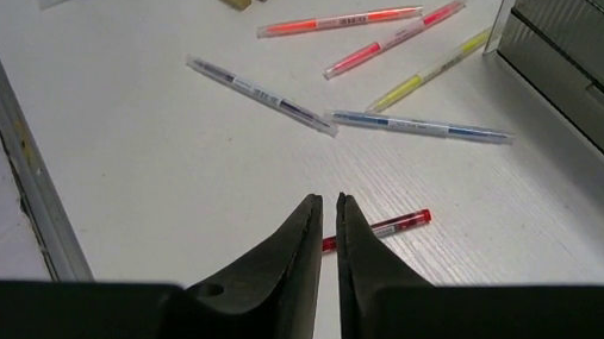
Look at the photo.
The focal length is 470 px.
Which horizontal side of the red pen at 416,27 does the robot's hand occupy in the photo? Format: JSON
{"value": "left"}

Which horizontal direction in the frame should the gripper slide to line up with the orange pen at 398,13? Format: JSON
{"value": "right"}

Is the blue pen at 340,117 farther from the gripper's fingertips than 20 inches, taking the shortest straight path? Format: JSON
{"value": false}

